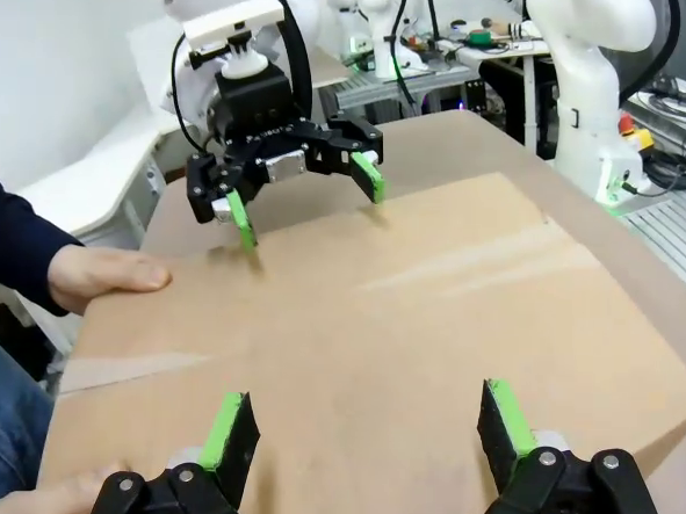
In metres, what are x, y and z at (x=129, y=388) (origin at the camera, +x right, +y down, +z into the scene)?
(-0.121, 0.074, 0.211)

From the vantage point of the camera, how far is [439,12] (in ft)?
8.107

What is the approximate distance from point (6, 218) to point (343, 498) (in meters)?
0.365

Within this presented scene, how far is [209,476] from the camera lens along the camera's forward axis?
0.315 feet

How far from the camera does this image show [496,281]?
226mm

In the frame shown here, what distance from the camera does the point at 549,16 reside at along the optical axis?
54.2cm

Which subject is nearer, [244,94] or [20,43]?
[244,94]

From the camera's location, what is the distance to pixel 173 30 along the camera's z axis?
1525 mm

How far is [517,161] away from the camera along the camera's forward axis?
550 mm

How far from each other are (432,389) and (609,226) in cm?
35.4

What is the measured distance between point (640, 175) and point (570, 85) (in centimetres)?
23.9

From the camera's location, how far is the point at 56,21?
5.364 ft

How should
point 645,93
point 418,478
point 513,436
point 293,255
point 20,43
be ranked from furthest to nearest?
1. point 20,43
2. point 645,93
3. point 293,255
4. point 418,478
5. point 513,436

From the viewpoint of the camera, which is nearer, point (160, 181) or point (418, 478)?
point (418, 478)

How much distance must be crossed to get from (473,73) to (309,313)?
5.170 ft

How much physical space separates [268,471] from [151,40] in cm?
187.3

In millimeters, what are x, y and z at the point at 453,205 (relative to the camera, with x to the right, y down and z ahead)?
(80, -37, 297)

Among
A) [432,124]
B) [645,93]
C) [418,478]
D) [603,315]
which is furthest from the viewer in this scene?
[645,93]

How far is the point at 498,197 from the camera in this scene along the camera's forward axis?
292mm

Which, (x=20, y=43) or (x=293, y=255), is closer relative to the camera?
(x=293, y=255)

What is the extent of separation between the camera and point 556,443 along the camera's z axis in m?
0.097

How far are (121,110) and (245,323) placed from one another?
274.6cm

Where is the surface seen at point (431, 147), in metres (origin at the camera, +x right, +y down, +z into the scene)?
(0.137, -0.169, 0.632)
